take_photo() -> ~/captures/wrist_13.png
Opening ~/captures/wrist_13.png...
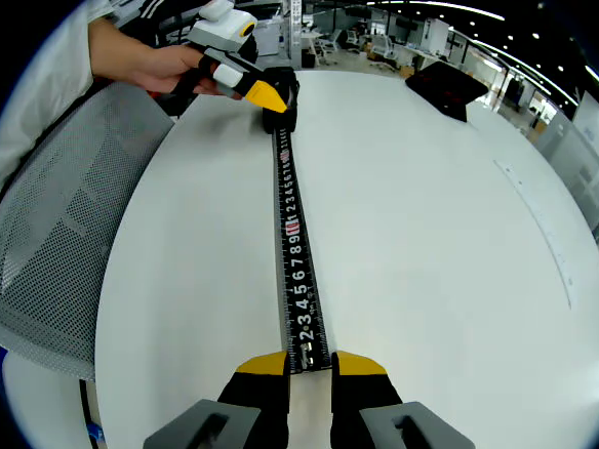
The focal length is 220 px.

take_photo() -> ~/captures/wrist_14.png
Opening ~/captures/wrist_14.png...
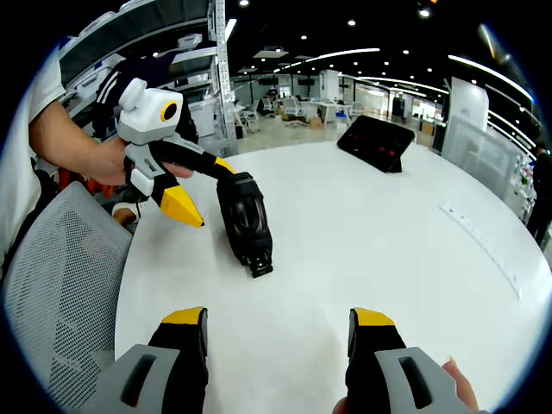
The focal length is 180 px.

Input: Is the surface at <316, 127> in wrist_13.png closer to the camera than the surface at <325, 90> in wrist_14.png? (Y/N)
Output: Y
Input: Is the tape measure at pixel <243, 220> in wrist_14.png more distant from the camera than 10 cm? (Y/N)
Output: Y
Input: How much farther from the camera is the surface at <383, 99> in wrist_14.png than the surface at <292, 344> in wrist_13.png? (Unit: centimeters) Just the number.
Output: 397.4
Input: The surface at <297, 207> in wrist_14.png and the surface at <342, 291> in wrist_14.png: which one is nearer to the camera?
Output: surface at <342, 291> in wrist_14.png
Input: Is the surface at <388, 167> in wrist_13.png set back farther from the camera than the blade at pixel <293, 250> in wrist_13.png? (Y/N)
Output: Y
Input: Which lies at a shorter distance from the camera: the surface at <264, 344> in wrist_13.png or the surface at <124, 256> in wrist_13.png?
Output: surface at <264, 344> in wrist_13.png
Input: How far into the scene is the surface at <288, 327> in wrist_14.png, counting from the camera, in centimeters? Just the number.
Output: 14.4
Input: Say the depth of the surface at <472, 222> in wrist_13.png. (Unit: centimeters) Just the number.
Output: 17.9
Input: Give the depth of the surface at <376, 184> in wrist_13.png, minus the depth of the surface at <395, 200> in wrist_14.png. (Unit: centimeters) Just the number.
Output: -7.9
